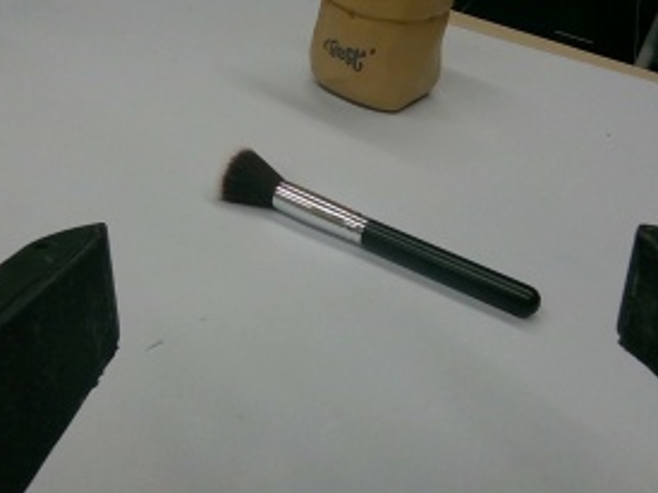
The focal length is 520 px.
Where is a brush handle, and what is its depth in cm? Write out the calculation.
Position in the image: (486, 285)
Edges: (365, 232), (536, 307)
Size in the image = √((536 − 365)² + (307 − 232)²) = 187 px
Physical size ≈ 7.2 cm
Depth = focal length × physical size ÷ size in the image = 520 × 7.2 ÷ 187 = 20.0 cm
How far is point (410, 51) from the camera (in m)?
0.301
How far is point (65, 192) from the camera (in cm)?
24.8
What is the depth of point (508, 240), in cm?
23.8
